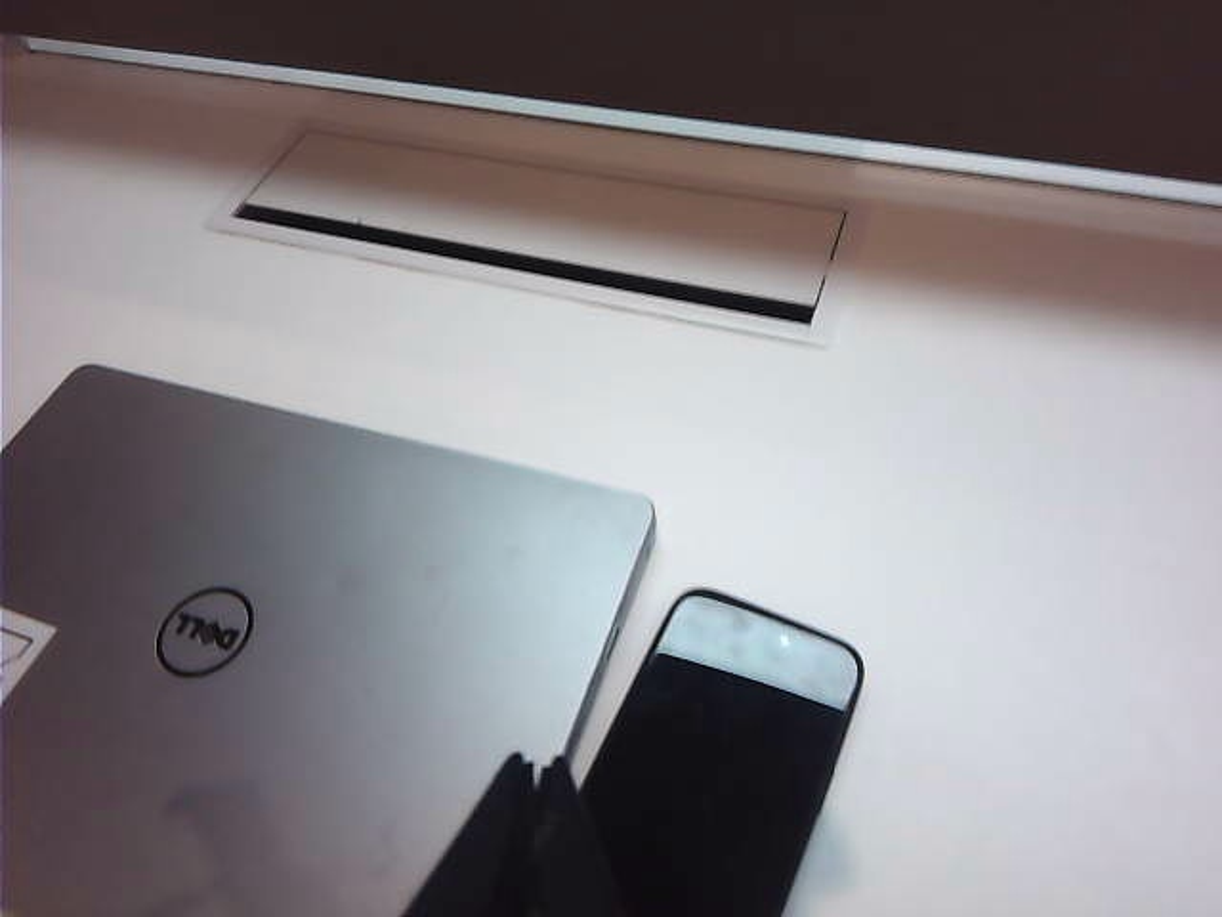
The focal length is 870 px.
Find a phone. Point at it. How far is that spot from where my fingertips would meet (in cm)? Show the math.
Where the fingertips would meet: pixel (540, 793), depth: about 9.6 cm
Phone: pixel (736, 755), depth: about 32.2 cm
Ahead = object depth - fingertip depth = 32.2 - 9.6 = 22.6 cm
Right of the fingertips: about 5.1 cm
Down from the fingertips: about 7.4 cm
Total distance = sqrt(ahead^2 + right^2 + down^2) = sqrt(22.6^2 + 5.1^2 + 7.4^2) = 24.3 cm
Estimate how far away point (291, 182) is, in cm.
57.1
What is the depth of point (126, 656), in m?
0.357
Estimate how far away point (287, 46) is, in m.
0.602
